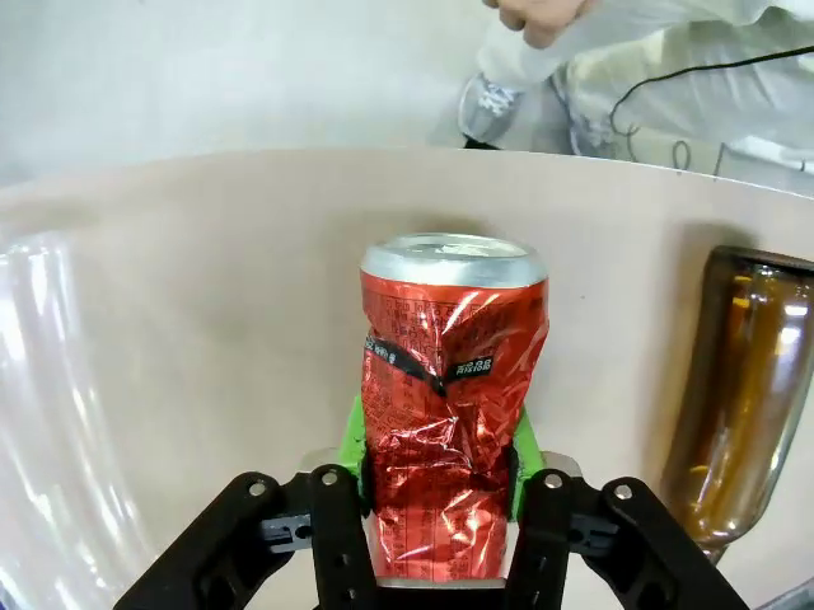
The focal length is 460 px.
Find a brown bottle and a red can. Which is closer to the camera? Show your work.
Brown bottle: pixel (753, 355), depth ≈ 13.0 cm
Red can: pixel (455, 310), depth ≈ 10.7 cm
Comparison: 10.7 < 13.0
Closer to the camera: red can
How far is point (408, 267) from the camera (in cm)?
10.7
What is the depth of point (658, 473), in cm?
18.3
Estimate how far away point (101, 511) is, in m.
0.17
